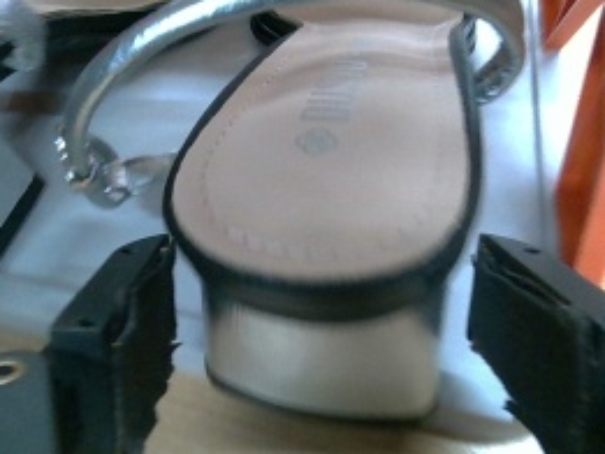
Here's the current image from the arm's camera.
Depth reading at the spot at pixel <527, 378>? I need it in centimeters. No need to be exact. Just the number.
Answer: 8
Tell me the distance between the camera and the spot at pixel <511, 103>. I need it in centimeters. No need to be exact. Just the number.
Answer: 17
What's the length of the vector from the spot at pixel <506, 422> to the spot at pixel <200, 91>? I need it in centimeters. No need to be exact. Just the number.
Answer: 15
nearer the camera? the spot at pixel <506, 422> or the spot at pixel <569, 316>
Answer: spot at pixel <569, 316>
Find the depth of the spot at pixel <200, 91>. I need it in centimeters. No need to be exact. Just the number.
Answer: 19
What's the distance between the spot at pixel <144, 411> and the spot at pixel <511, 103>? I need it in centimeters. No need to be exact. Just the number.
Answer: 15
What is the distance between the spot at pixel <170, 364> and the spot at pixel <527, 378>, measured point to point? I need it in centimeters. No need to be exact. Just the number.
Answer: 6
